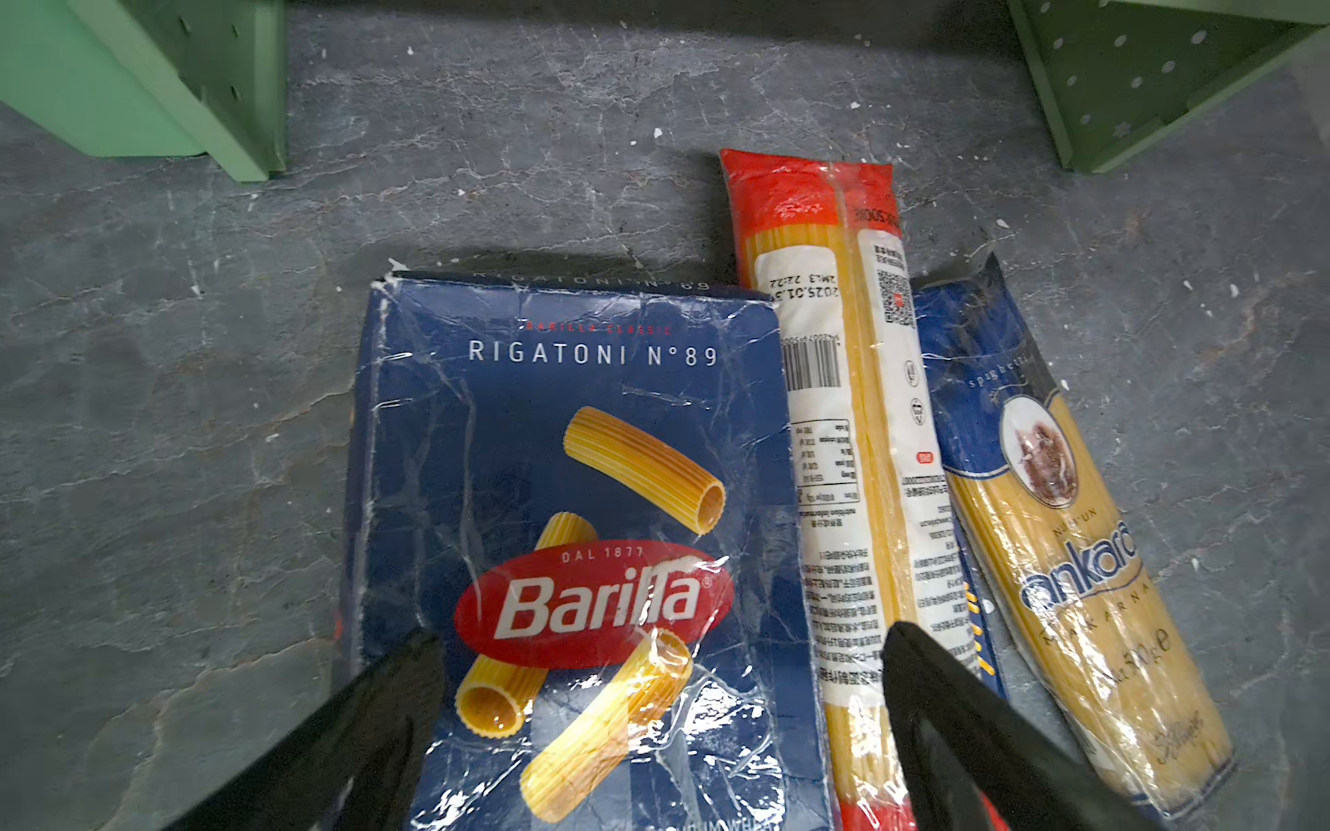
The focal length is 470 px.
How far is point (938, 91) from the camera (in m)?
0.322
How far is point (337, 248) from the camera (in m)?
0.213
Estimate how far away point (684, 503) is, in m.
0.163
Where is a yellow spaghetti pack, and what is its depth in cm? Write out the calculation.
Location: (1092, 624)
Opposite edges: (989, 579), (1121, 515)
Size in pixels = sqrt((1121 - 989)^2 + (579 - 515)^2) = 147 px
True size: about 7.8 cm
Distance from the camera = focal length * true size / size in pixels = 470 * 7.8 / 147 = 24.9 cm
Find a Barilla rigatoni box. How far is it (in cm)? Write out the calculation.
Location: (575, 523)
Opposite edges: (348, 550), (798, 554)
Size in pixels = sqrt((798 - 348)^2 + (554 - 550)^2) = 450 px
True size: about 13.9 cm
Distance from the camera = focal length * true size / size in pixels = 470 * 13.9 / 450 = 14.5 cm
